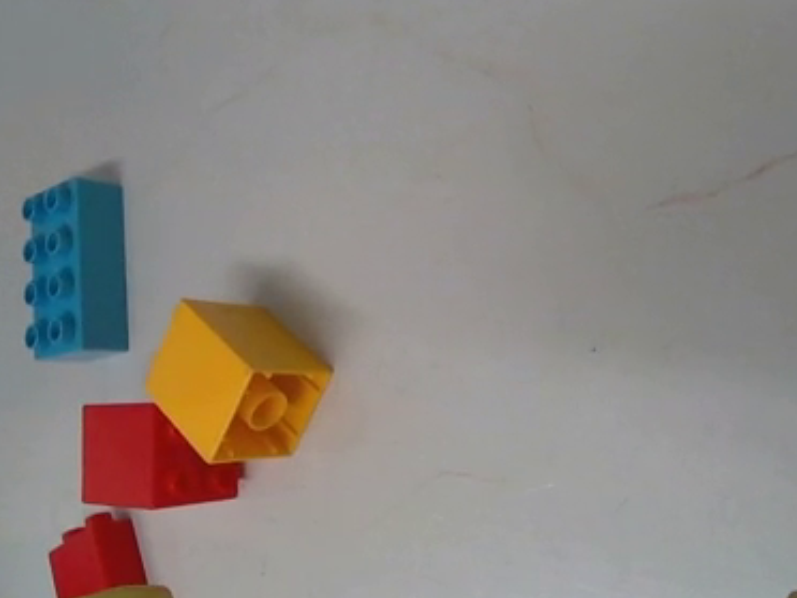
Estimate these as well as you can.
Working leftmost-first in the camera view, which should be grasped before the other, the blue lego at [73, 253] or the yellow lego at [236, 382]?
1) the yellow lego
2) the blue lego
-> 2
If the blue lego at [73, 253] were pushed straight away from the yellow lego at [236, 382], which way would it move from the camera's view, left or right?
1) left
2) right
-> 1
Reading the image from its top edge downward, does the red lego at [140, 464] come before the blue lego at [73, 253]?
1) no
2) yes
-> 1
